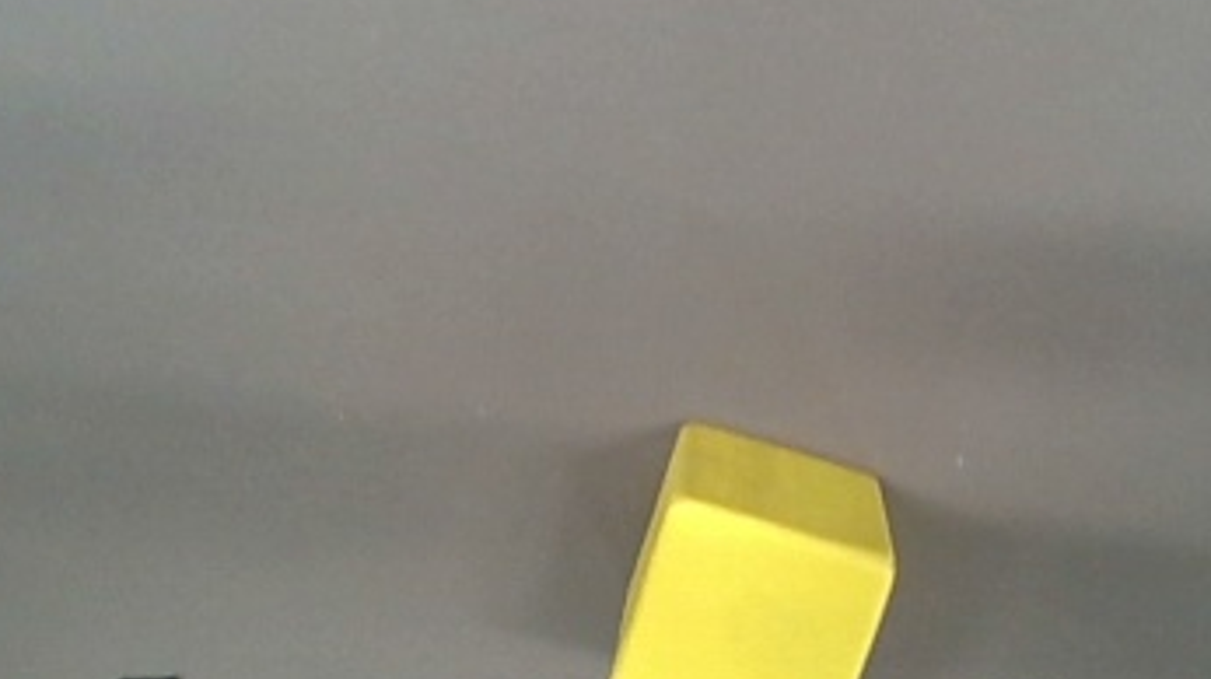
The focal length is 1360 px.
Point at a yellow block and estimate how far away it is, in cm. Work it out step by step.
Position in the image: (768, 558)
Opposite edges: (643, 558), (877, 628)
Size in pixels = sqrt((877 - 643)^2 + (628 - 558)^2) = 244 px
Actual size: about 5.1 cm
Distance = focal length * actual size / size in pixels = 1360 * 5.1 / 244 = 28.4 cm
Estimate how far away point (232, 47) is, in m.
0.316
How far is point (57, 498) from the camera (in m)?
0.344
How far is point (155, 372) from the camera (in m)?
0.335
